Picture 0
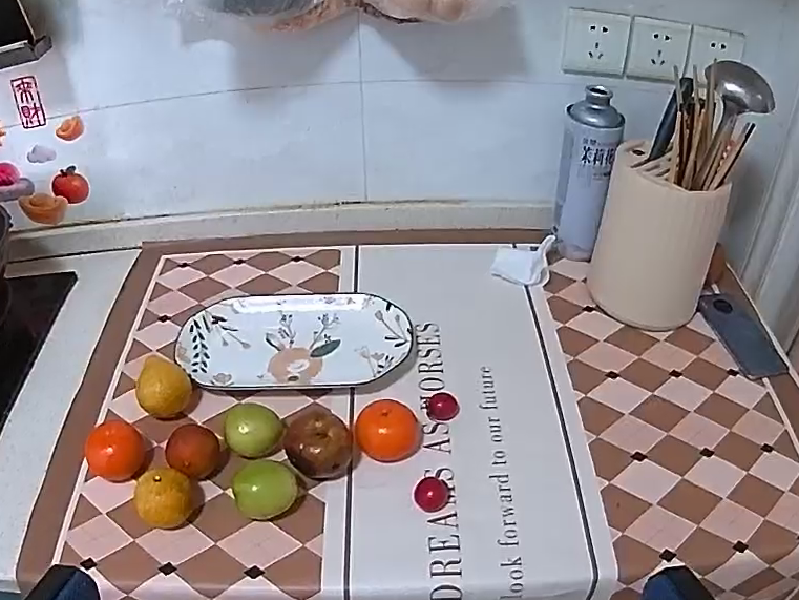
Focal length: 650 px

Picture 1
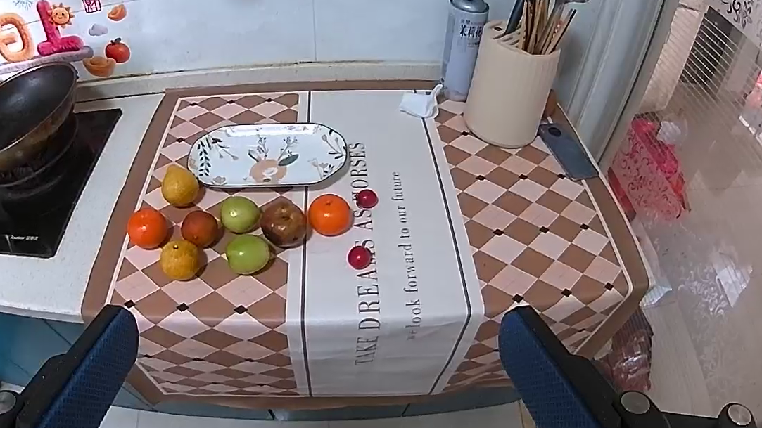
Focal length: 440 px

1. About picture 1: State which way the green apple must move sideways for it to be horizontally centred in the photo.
right
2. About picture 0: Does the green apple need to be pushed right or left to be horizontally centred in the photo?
right
